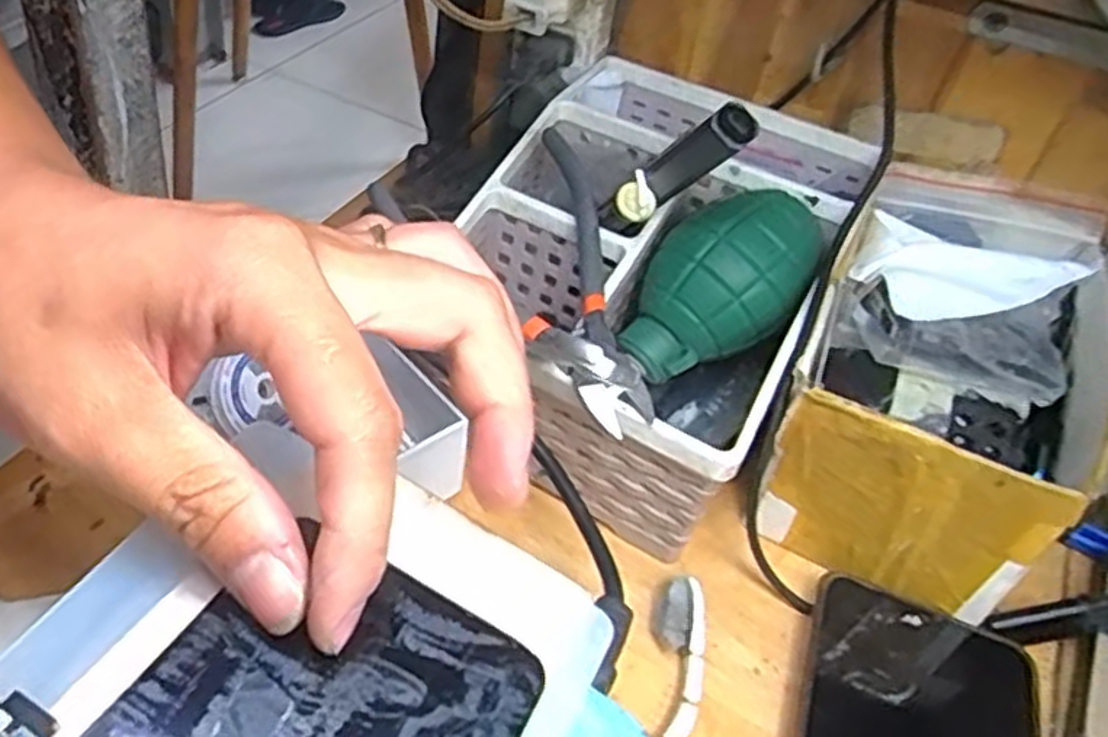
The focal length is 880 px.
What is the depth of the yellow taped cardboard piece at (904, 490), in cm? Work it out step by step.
Endpoints: (786, 410), (1077, 523)
Real size ≈ 11.6 cm
Size in the image = √((1077 - 786)² + (523 - 410)²) = 312 px
Distance from the camera = focal length · real size / size in the image = 880 · 11.6 / 312 = 32.7 cm
